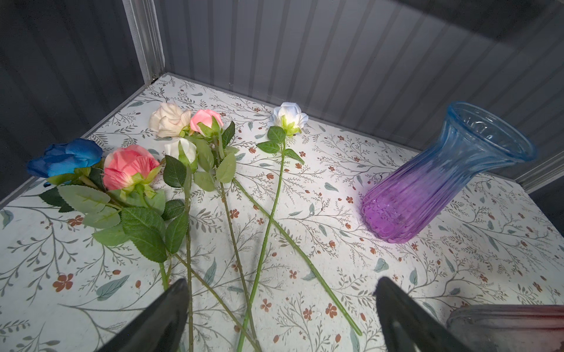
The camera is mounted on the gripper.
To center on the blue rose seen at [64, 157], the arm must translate left.
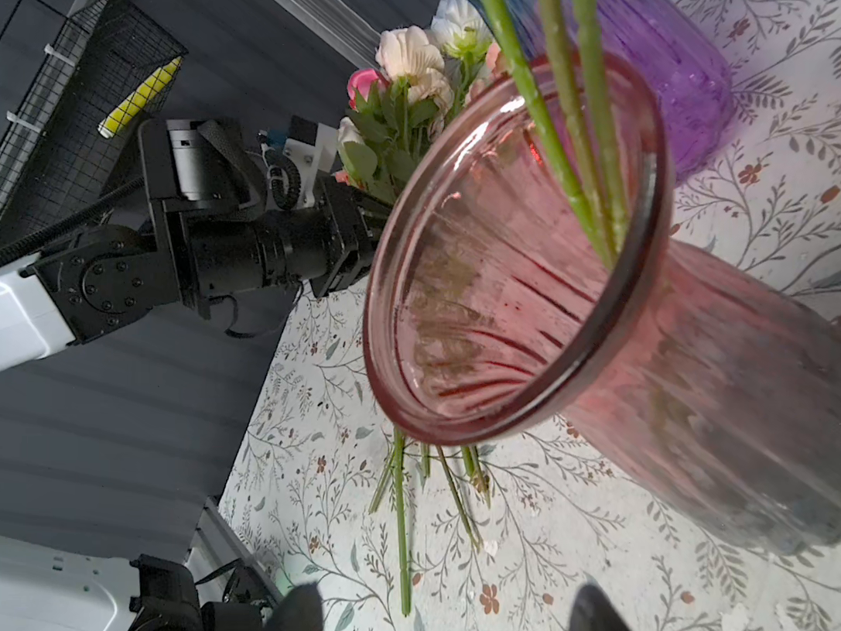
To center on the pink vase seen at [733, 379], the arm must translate right.
